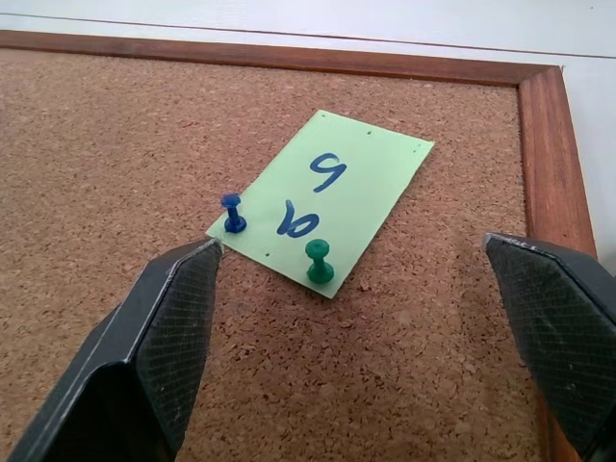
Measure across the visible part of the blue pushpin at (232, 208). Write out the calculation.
Physical size ≈ 1.4 cm
Opposite edges: (230, 193), (236, 232)
Apparent size = sqrt((236 - 230)^2 + (232 - 193)^2) = 39 px
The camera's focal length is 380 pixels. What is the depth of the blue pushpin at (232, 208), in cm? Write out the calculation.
Depth = focal length * physical size / apparent size = 380 * 1.4 / 39 = 13.6 cm
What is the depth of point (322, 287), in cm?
11.6
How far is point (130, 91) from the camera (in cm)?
19.3
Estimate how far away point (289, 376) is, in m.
0.10
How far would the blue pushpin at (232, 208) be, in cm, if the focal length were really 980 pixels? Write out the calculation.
Depth = focal length * physical size / apparent size = 980 * 1.4 / 39 = 35.2 cm
